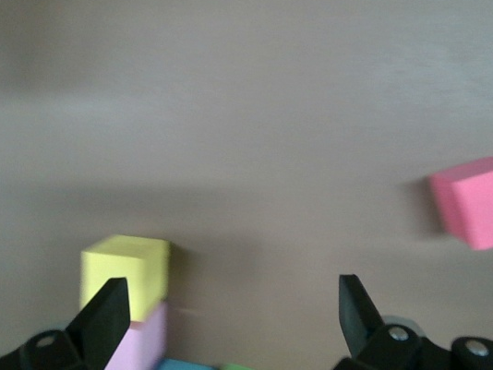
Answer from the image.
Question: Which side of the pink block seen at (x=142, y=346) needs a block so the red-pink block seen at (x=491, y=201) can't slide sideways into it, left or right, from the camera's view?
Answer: right

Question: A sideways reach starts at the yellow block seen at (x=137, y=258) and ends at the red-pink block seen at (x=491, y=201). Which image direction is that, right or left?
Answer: right

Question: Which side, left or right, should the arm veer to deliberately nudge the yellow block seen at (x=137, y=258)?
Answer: left

